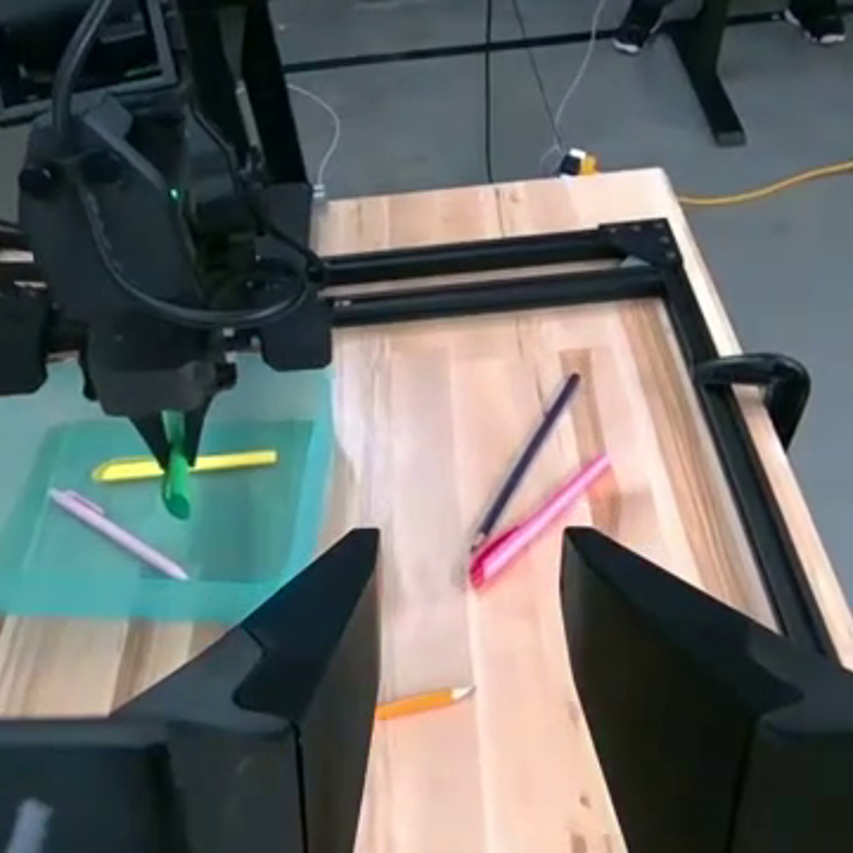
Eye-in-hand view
Tell me whether the pink pen at (501, 548) is left or right of the end effector. Answer: Right.
